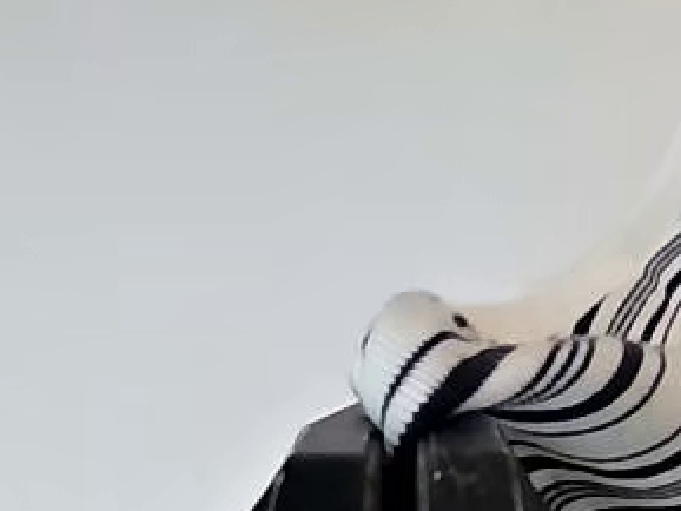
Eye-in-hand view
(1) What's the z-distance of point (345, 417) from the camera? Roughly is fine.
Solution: 8 cm
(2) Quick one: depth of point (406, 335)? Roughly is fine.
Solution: 8 cm
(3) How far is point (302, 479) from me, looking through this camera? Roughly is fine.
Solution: 7 cm
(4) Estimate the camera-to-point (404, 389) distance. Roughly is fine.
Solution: 8 cm
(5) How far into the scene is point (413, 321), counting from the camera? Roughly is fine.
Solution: 9 cm
